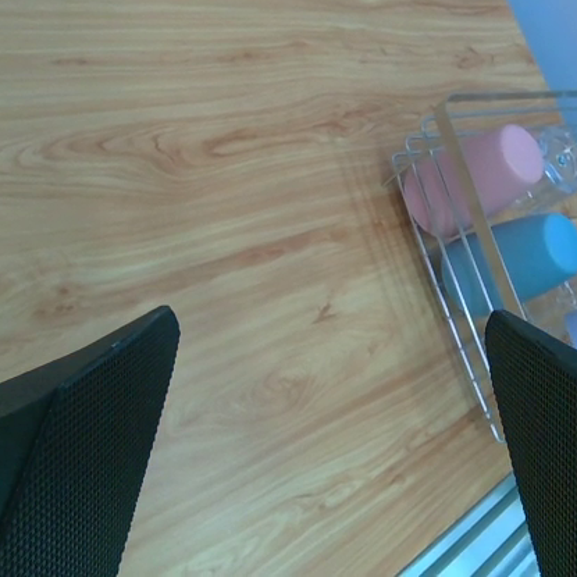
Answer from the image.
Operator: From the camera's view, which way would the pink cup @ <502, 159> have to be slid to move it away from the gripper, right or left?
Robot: Right.
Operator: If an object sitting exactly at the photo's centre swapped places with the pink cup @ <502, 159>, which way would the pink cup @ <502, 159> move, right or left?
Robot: Left.
